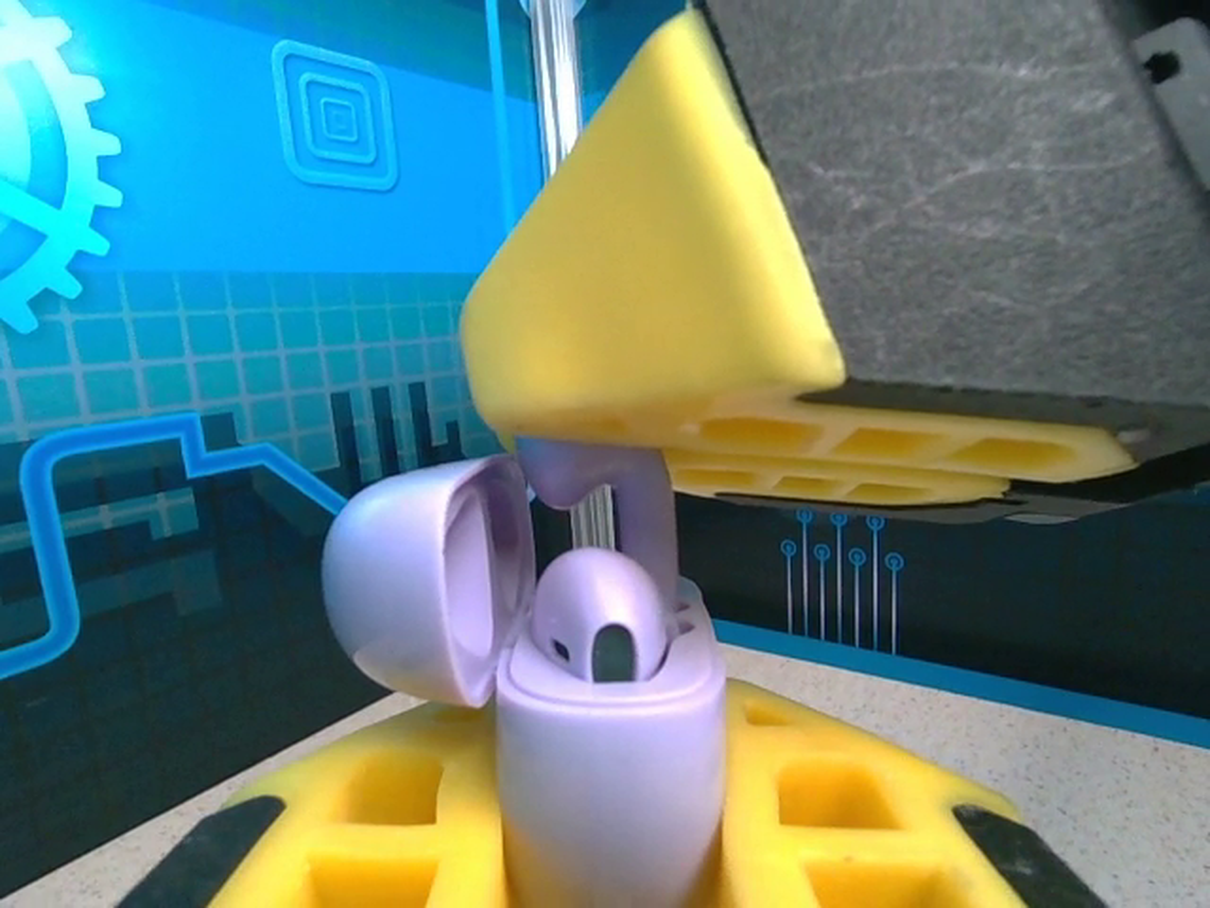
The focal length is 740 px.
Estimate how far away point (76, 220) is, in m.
0.50
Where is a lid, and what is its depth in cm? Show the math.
Position in the image: (430, 566)
Edges: (429, 470), (429, 698)
Apparent span = 698 - 470 = 228 px
Real span ≈ 2.1 cm
Depth = focal length · real span / apparent span = 740 · 2.1 / 228 = 6.8 cm
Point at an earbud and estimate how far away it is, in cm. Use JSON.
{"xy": [598, 623], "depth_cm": 5.9}
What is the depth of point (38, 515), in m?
0.49
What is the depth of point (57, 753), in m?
0.50
